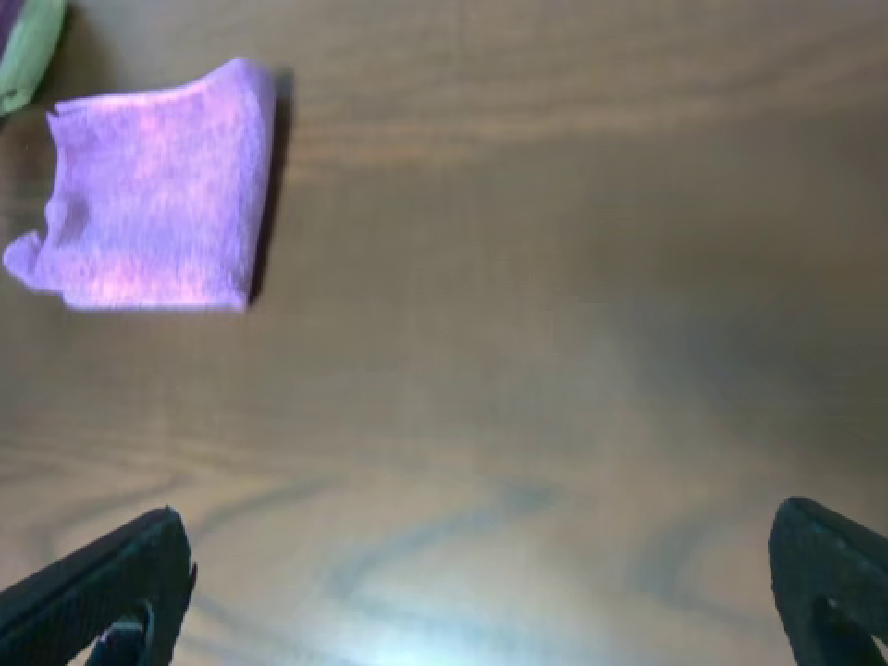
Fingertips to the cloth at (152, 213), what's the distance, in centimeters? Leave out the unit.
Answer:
34.2
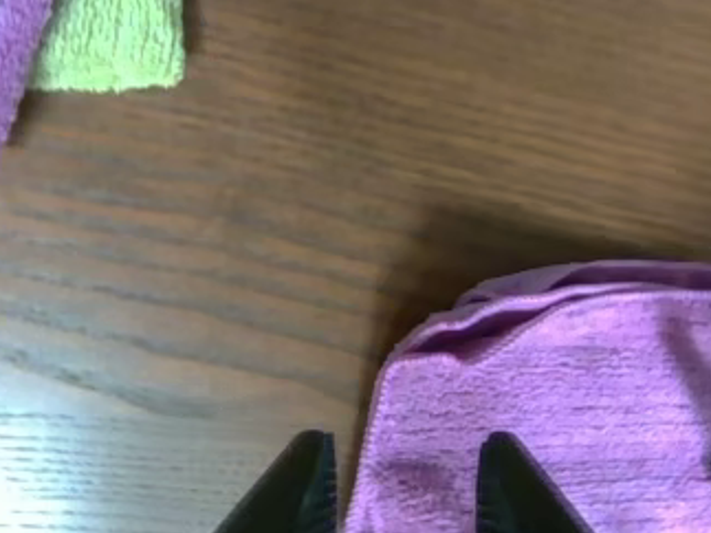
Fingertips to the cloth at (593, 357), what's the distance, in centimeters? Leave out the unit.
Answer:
18.4
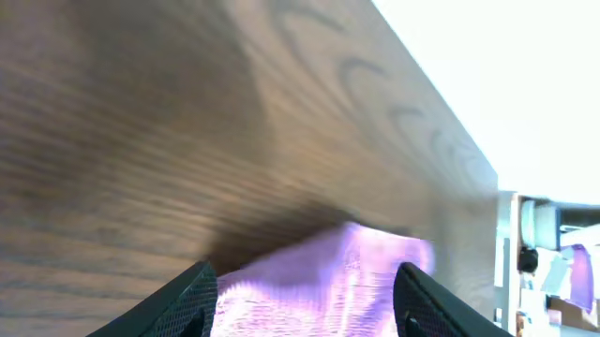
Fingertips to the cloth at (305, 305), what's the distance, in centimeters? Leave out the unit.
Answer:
14.7
